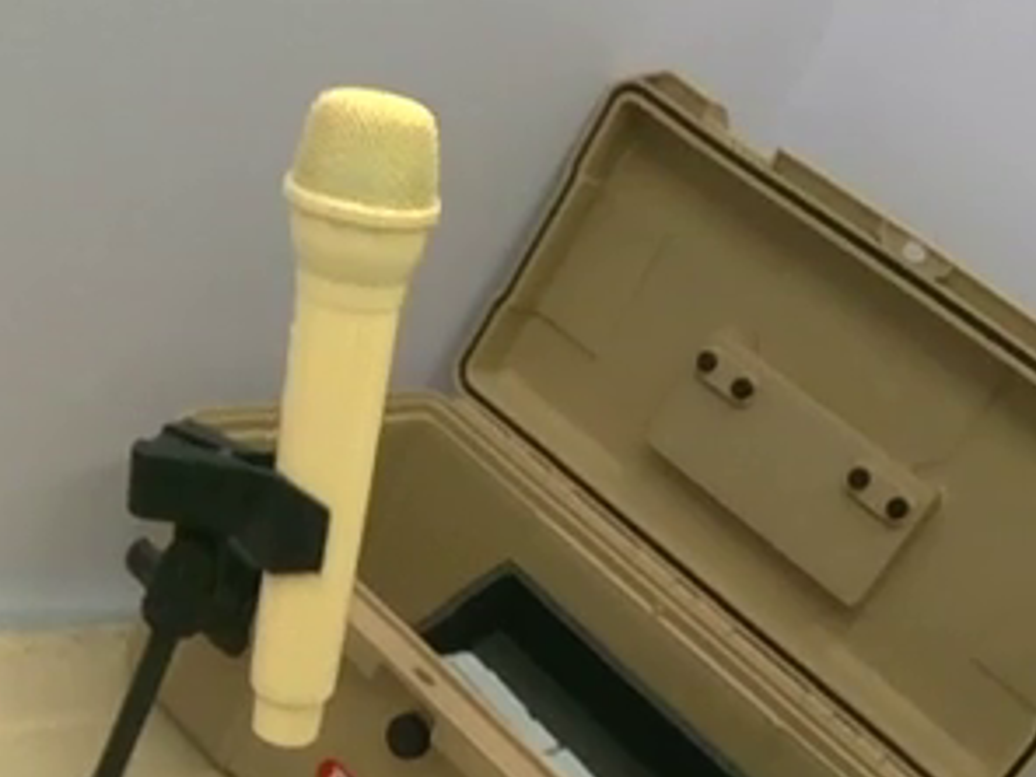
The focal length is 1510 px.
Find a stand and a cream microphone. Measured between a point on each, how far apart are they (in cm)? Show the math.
Stand: pixel (211, 495), depth ≈ 51.7 cm
Cream microphone: pixel (365, 180), depth ≈ 45.9 cm
Gap across the image ≈ 10.9 cm
Depth gap = 51.7 - 45.9 = 5.8 cm
Total distance = sqrt(gap across the image^2 + depth gap^2) = sqrt(10.9^2 + 5.8^2) = 12.3 cm
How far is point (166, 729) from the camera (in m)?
0.883
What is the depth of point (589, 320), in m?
0.974
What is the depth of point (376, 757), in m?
0.780
